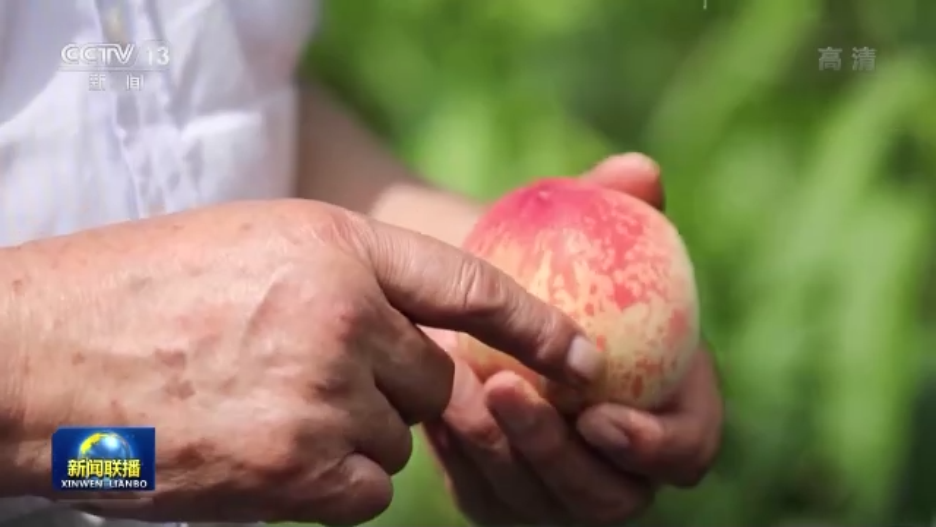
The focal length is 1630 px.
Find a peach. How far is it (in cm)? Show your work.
Pixel: (595, 287)
Edges: (511, 193), (680, 378)
Span in the image = √((680 − 511)² + (378 − 193)²) = 251 px
True span ≈ 7.6 cm
Distance from the camera = focal length × true span / span in the image = 1630 × 7.6 / 251 = 49.4 cm
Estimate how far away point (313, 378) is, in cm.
44.7
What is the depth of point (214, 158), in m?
0.520
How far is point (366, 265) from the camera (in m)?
0.457
